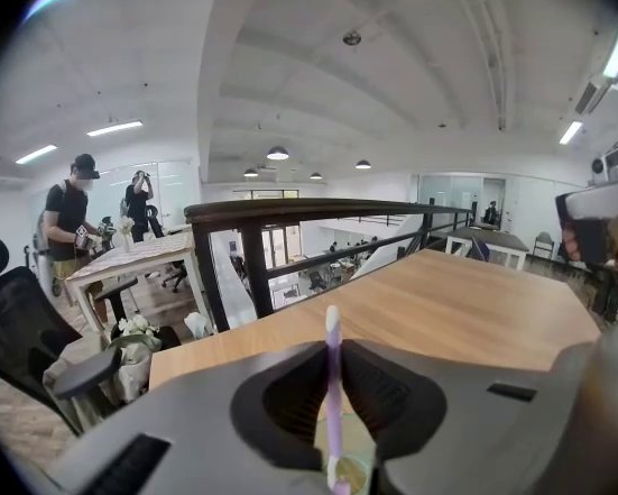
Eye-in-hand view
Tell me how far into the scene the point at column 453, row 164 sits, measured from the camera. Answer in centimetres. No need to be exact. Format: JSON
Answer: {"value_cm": 434}
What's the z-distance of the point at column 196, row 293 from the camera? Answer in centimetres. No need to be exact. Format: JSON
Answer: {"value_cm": 137}
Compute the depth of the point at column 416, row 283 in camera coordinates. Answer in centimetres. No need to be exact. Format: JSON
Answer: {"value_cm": 59}
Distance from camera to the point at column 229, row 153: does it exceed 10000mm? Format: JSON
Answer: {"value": false}
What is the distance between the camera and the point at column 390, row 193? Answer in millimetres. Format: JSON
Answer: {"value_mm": 6650}
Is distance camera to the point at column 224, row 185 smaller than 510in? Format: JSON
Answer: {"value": true}
